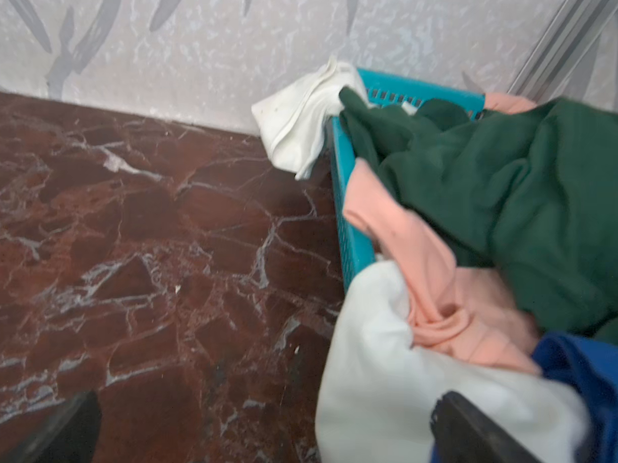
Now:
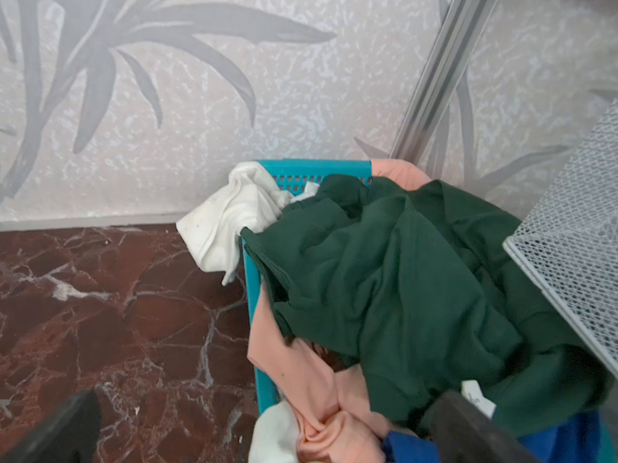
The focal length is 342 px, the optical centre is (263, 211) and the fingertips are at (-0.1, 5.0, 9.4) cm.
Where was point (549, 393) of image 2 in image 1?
out of view
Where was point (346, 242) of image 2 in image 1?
[471, 132]
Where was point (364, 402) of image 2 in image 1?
[493, 309]
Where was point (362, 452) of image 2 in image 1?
[506, 352]
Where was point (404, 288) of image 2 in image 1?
[566, 177]
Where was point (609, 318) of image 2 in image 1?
out of view
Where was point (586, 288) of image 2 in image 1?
out of view
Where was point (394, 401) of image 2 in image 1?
[552, 304]
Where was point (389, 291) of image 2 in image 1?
[541, 181]
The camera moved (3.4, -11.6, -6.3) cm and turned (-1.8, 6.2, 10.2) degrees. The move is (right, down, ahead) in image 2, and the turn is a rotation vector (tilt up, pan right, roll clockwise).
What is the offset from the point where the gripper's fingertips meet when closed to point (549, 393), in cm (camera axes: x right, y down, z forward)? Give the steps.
In image 1: out of view, so can't triangulate
Depth by eye ≈ 22.4 cm
Right of the camera ≈ 18.8 cm
Down from the camera ≈ 11.2 cm
Offset = (right, down, depth) - fingertips = (18.8, 11.2, 22.4) - (-0.1, 5.0, 9.4) = (18.9, 6.2, 13.0) cm
Would the fingertips close on that exact spot? no
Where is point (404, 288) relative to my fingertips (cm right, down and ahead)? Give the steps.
In image 1: (566, 177)
Lens distortion: small
With the camera's turn undone = (566, 177) rotated by (1.8, -6.2, -10.2) degrees = (497, 123)
Disparity in y = 123 - 288 = -165 px
Pixels from centre = 123 - 211 = -88 px
Depth = (focal length × move down - pixels from centre × move ahead) / disparity = (342 × (-11.6) - (-88) × (-6.3)) / (-165) = (-3967.2 - 554.4) / (-165) = -4521.6 / (-165) = 27.4 cm
Right of the camera ≈ 11.3 cm
Down from the camera ≈ 5.8 cm
Offset = (right, down, depth) - fingertips = (11.3, 5.8, 27.4) - (-0.1, 5.0, 9.4) = (11.4, 0.8, 18.0) cm
Would the fingertips close on that exact spot? no
